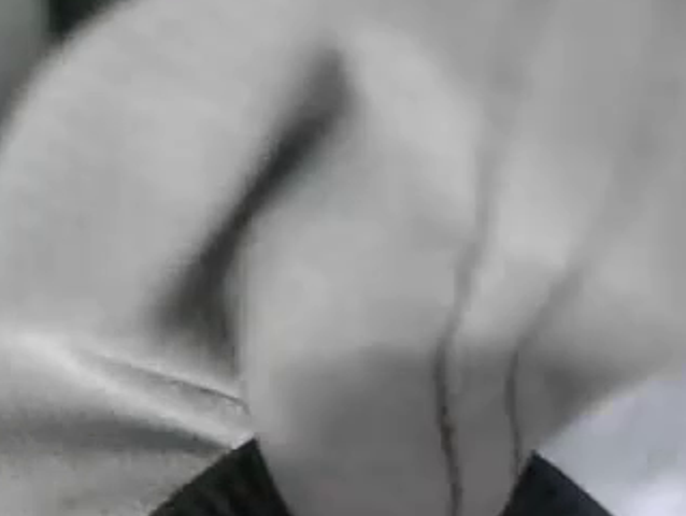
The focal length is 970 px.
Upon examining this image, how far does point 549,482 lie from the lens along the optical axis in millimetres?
111

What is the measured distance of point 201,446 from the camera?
122mm

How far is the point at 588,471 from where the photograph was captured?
0.372 feet

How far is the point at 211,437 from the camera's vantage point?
121mm

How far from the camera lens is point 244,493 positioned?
11.2 cm

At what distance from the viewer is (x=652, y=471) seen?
0.375 ft
